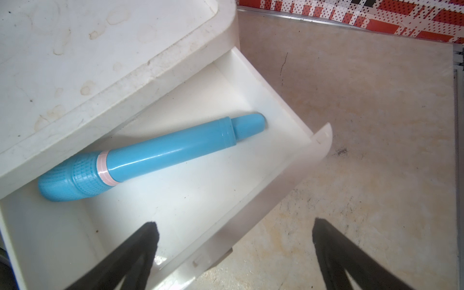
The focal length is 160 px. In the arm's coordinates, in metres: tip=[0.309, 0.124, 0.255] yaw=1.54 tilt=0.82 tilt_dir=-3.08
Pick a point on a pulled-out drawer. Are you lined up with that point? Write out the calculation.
Pulled-out drawer: at (250, 213)
Where the gripper would land if it went straight down: (238, 228)
Offset right in the picture ≈ 0.011 m
Offset up in the picture ≈ 0.010 m
Picture right, in the arm's axes = (cos(yaw), sin(yaw)) = (cos(1.54), sin(1.54)) = (0.031, 1.000)
Picture up, in the arm's axes = (-sin(yaw), cos(yaw)) = (-1.000, 0.031)
Move = offset right × picture right + offset up × picture up = 0.011 × (0.031, 1.000) + 0.010 × (-1.000, 0.031) = (-0.010, 0.011) m
Goal = tip + move = (0.309, 0.124) + (-0.010, 0.011) = (0.299, 0.135) m
Distance to move = √((-0.010)² + 0.011²) = 0.015 m
Lined up (within 0.02 m)? 0.015 < 0.02, so yes
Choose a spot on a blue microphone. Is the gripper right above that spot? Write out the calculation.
Blue microphone: at (150, 153)
Where the gripper would land if it went straight down: (238, 228)
Offset right in the picture ≈ -0.092 m
Offset up in the picture ≈ 0.063 m
Picture right, in the arm's axes = (cos(yaw), sin(yaw)) = (cos(1.54), sin(1.54)) = (0.031, 1.000)
Picture up, in the arm's axes = (-sin(yaw), cos(yaw)) = (-1.000, 0.031)
Move = offset right × picture right + offset up × picture up = -0.092 × (0.031, 1.000) + 0.063 × (-1.000, 0.031) = (-0.066, -0.090) m
Goal = tip + move = (0.309, 0.124) + (-0.066, -0.090) = (0.243, 0.034) m
Distance to move = √((-0.066)² + (-0.090)²) = 0.112 m
Lined up (within 0.02 m)? 0.112 ≥ 0.02, so no
